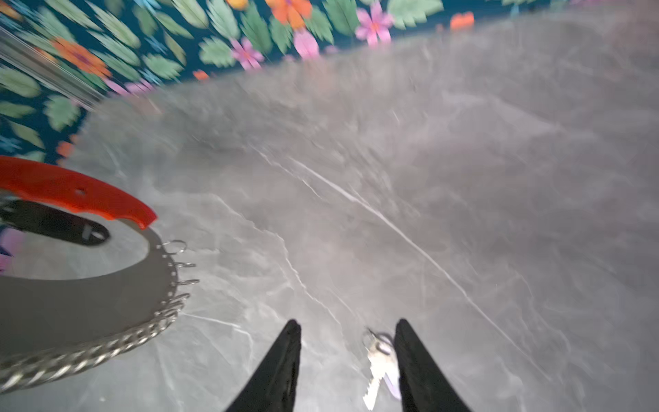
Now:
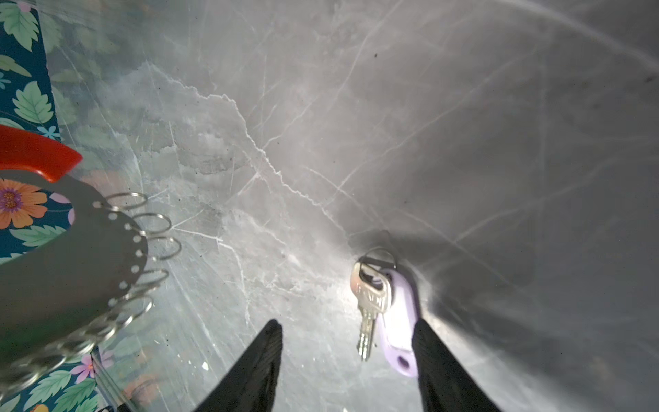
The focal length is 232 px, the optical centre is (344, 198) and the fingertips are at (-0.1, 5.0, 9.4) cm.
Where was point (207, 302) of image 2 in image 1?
[199, 386]
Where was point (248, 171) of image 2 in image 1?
[281, 280]
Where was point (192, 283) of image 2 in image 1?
[184, 367]
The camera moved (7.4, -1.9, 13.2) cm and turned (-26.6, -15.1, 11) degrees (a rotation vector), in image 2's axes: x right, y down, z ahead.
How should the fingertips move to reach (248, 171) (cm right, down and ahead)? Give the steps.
Match in image 1: (281, 280)
Lens distortion: small
Without the rotation = (281, 280) rotated by (26.6, 15.1, -11) degrees = (351, 172)
Parallax in x = 351 − 248 = 103 px
Pixels from centre = 351 − 344 = 7 px
Depth = (focal length × move right − pixels from centre × move ahead) ÷ parallax = (232 × 7.4 − 7 × 13.2) ÷ 103 = (1716.8 − 92.4) ÷ 103 = 1624.4 ÷ 103 = 15.8 cm
Right of the camera = (x − centre x) × depth ÷ focal length = (248 − 344) × 15.8 ÷ 232 = -6.5 cm
Down from the camera = (y − centre y) × depth ÷ focal length = (171 − 198) × 15.8 ÷ 232 = -1.8 cm
Offset = (right, down, depth) − fingertips = (-6.5, -1.8, 15.8) − (-0.1, 5.0, 9.4) = (-6.4, -6.8, 6.4) cm
Between the fingers? no
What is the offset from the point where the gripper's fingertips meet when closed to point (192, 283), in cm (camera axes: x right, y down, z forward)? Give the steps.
Match in image 1: (184, 367)
Lens distortion: small
Without the rotation = (184, 367) rotated by (26.6, 15.1, -11) degrees = (298, 242)
Parallax in x = 298 − 192 = 106 px
Pixels from centre = 298 − 344 = -46 px
Depth = (focal length × move right − pixels from centre × move ahead) ÷ parallax = (232 × 7.4 − (-46) × 13.2) ÷ 106 = (1716.8 − (-607.2)) ÷ 106 = 2324 ÷ 106 = 21.9 cm
Right of the camera ≈ -14.5 cm
Down from the camera ≈ 7.6 cm
Offset = (right, down, depth) − fingertips = (-14.5, 7.6, 21.9) − (-0.1, 5.0, 9.4) = (-14.4, 2.6, 12.5) cm
Between the fingers? no
